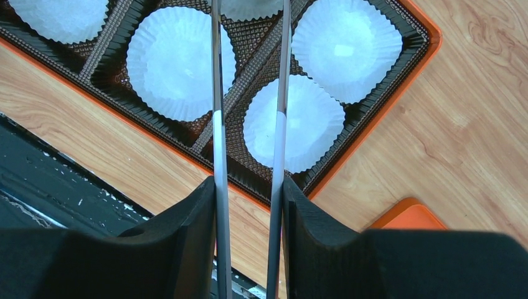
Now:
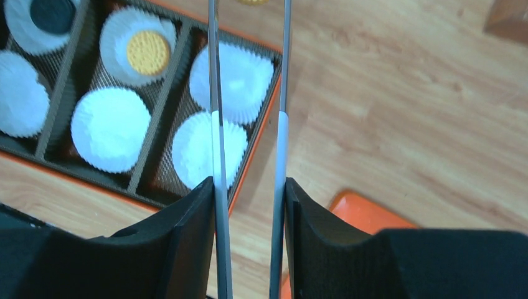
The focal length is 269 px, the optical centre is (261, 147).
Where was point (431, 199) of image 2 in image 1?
[487, 224]
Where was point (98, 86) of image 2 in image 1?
[176, 1]
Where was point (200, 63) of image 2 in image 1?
[313, 11]
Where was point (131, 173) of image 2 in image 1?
[191, 125]
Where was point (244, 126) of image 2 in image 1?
[343, 104]
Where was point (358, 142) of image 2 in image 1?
[443, 152]
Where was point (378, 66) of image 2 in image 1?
[500, 76]
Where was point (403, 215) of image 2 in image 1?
hidden
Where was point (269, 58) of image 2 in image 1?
[401, 32]
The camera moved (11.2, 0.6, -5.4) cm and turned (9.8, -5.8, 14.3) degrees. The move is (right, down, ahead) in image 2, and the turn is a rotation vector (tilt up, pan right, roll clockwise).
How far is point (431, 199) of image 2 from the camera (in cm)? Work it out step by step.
In image 1: (487, 224)
Lens distortion: small
Without the rotation = (487, 224) rotated by (-9.8, 5.8, -14.3) degrees = (572, 214)
Shift in x = 572 - 431 = 141 px
Pixels from centre = 572 - 261 = 311 px
Depth = (focal length * move right - pixels from centre * move ahead) / shift = (269 * 11.2 - 311 * (-5.4)) / 141 = (3012.8 - (-1679.4)) / 141 = 4692.2 / 141 = 33.3 cm
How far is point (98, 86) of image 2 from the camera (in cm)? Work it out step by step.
In image 1: (176, 1)
Lens distortion: small
Without the rotation = (176, 1) rotated by (-9.8, 5.8, -14.3) degrees = (185, 78)
Shift in x = 185 - 98 = 87 px
Pixels from centre = 185 - 261 = -76 px
Depth = (focal length * move right - pixels from centre * move ahead) / shift = (269 * 11.2 - (-76) * (-5.4)) / 87 = (3012.8 - 410.4) / 87 = 2602.4 / 87 = 29.9 cm
